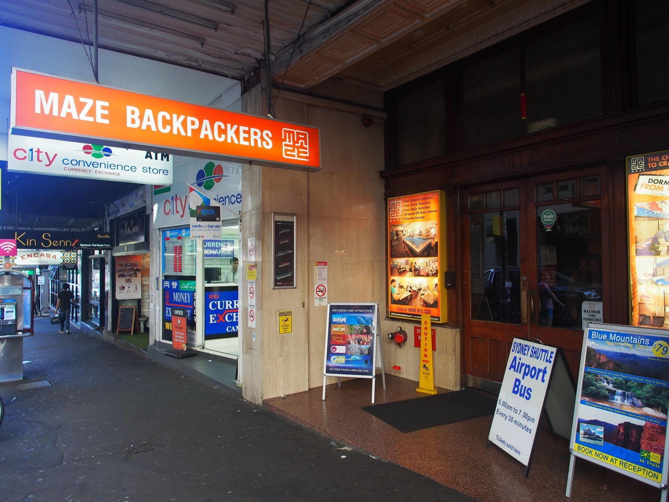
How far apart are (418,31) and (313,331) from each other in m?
4.50

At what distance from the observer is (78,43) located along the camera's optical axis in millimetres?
5453

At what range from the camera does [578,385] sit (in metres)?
3.70

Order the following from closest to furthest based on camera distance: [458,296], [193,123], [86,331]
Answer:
[193,123]
[458,296]
[86,331]

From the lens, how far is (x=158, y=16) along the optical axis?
4.99 metres

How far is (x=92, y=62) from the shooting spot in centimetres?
600

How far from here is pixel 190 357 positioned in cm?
909

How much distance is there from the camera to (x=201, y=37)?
553 cm

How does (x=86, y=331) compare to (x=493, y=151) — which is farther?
(x=86, y=331)

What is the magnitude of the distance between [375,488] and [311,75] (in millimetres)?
5108

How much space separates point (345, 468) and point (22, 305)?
292 inches

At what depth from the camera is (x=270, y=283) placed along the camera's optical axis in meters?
6.15

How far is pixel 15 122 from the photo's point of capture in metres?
3.22

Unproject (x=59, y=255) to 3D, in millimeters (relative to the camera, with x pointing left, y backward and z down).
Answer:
(10317, -16453, 151)

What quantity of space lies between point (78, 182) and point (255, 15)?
9054mm

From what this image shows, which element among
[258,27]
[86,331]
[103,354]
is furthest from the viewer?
[86,331]

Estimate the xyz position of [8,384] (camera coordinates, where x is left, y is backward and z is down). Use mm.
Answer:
(5867, -7887, 2409)

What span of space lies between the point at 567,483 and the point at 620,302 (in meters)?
2.17

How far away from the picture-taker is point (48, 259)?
16.3 m

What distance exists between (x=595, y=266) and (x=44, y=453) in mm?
6409

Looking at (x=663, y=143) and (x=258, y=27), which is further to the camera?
(x=258, y=27)

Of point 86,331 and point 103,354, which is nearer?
point 103,354

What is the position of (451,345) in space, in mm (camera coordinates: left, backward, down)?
(-1679, -6301, 1352)
